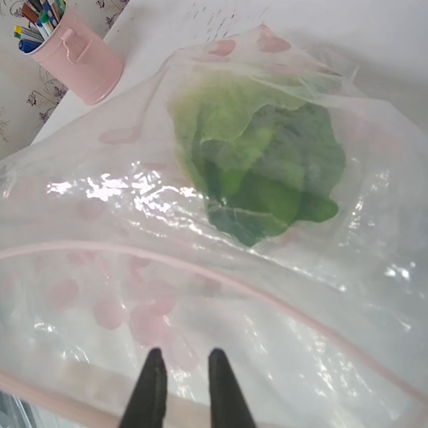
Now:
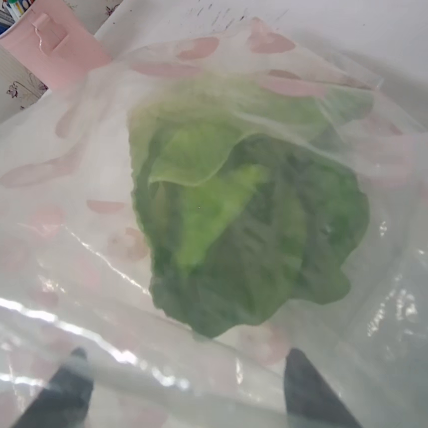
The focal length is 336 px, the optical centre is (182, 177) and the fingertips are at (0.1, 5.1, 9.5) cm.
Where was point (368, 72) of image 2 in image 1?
[347, 61]
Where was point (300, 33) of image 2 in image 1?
[291, 32]
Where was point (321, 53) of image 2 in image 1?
[310, 50]
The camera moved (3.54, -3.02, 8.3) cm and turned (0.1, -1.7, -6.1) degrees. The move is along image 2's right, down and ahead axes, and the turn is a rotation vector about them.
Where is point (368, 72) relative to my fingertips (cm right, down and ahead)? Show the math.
Same point in image 1: (347, 61)
Lens distortion: small, but non-square pixels can throw off triangulation
Depth ≈ 22.9 cm
Right of the camera ≈ 12.7 cm
Down from the camera ≈ -6.7 cm
Offset = (right, down, depth) - fingertips = (12.7, -6.7, 22.9) - (0.1, 5.1, 9.5) = (12.6, -11.8, 13.4) cm
Between the fingers? no
